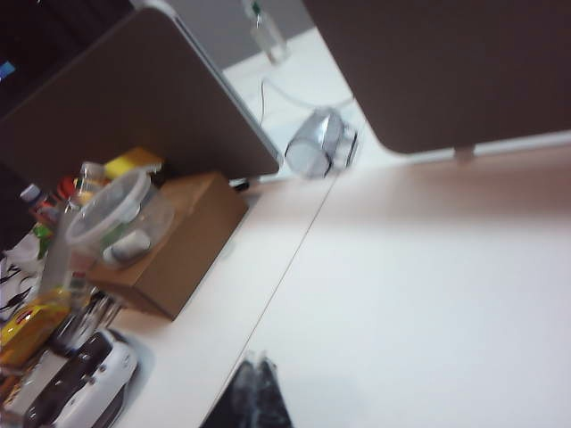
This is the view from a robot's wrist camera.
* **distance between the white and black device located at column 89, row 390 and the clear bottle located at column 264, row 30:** 105.7 centimetres
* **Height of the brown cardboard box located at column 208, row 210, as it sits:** 9.2 centimetres
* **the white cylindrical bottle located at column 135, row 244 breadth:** 3.7 centimetres
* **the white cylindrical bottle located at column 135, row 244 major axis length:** 8.1 centimetres
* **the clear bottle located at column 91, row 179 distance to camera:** 72.9 centimetres
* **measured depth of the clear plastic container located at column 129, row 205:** 58.6 centimetres
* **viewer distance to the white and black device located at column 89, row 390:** 52.1 centimetres
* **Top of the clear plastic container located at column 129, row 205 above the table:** 17.4 centimetres
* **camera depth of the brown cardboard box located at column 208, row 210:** 68.4 centimetres
